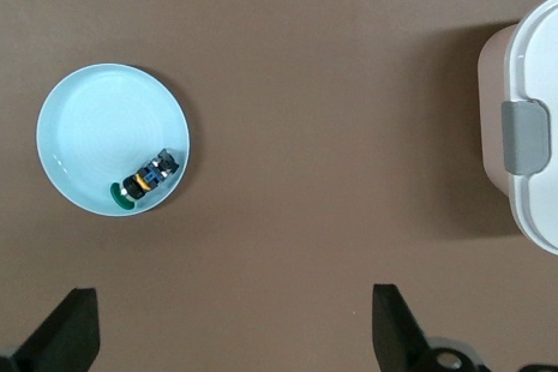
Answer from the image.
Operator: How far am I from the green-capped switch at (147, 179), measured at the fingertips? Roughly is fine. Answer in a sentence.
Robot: The green-capped switch at (147, 179) is located 392mm from the end effector's fingertips.
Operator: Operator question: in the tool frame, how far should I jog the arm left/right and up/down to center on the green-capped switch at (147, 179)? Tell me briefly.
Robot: Move 129mm to the left and 38mm down.
